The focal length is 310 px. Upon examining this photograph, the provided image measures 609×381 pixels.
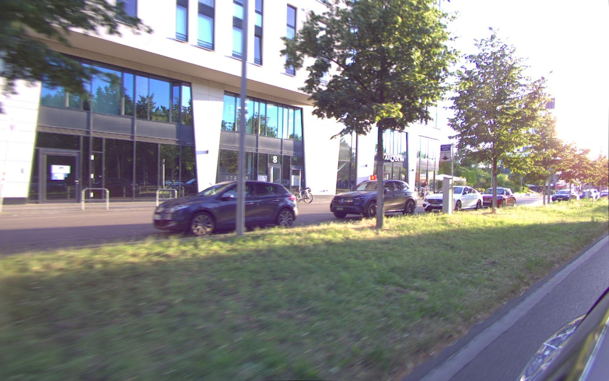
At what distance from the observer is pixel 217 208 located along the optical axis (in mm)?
8103

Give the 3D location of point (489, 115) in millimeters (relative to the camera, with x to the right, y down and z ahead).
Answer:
(8831, -3192, 14668)

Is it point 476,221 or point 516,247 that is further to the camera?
point 476,221

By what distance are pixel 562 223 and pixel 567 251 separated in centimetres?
614

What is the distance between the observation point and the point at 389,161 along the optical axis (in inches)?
1280

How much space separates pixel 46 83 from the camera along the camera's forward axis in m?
5.21

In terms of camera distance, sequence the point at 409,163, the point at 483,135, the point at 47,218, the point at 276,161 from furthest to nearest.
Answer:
the point at 409,163
the point at 276,161
the point at 483,135
the point at 47,218

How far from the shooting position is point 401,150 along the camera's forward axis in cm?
3381

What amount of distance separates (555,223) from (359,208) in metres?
6.93

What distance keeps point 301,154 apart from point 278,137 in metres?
2.59

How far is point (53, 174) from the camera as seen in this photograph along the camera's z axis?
14852 mm

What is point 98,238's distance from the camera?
750cm

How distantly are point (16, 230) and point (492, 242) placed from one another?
11.9 metres

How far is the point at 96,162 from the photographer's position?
15999 millimetres

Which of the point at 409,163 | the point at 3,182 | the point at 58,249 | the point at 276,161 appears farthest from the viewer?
the point at 409,163

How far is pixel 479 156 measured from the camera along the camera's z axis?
1656 centimetres

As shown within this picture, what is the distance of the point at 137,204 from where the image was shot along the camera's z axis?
1545 cm

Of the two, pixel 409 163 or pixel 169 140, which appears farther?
pixel 409 163

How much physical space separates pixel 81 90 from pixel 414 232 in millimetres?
8117

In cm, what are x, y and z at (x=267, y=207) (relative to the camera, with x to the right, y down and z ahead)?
(-96, 56, 911)

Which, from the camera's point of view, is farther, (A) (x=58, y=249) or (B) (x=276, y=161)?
(B) (x=276, y=161)

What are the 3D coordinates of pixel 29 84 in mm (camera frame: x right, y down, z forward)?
(-4419, -1595, 5126)

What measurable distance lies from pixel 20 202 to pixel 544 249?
19.2 metres
